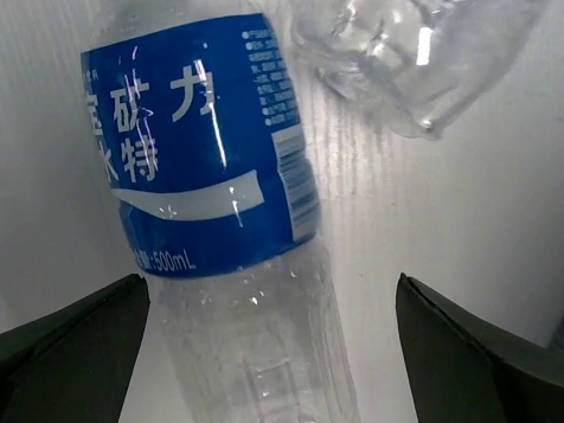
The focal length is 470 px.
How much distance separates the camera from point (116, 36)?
124 mm

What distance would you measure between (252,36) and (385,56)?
0.239 ft

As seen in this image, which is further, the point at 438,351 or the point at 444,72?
the point at 444,72

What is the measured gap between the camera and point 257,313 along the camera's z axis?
0.680 ft

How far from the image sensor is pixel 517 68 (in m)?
0.194

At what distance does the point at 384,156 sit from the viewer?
0.197 metres

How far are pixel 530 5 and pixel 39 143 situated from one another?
0.661ft

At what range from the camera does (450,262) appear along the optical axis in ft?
0.702

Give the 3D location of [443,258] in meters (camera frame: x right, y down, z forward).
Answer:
(0.075, 0.022, 0.213)

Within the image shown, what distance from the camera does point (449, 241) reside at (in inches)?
8.31

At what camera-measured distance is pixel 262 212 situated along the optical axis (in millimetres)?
133

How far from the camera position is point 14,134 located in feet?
0.579

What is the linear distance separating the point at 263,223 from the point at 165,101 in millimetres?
42

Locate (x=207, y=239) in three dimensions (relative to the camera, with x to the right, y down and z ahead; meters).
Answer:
(-0.021, 0.008, 0.131)

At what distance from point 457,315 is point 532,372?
0.110ft

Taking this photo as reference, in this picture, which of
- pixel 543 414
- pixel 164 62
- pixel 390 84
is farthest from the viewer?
pixel 390 84

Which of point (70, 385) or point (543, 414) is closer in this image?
point (543, 414)

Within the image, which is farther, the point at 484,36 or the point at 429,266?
the point at 429,266

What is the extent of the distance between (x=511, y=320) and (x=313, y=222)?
139 millimetres

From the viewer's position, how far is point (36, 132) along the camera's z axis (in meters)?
0.177

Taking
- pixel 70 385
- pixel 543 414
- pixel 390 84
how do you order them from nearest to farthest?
pixel 543 414 → pixel 70 385 → pixel 390 84

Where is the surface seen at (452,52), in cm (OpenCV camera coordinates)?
(6.9, -6.4, 18.8)

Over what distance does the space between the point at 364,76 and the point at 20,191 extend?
0.141 m
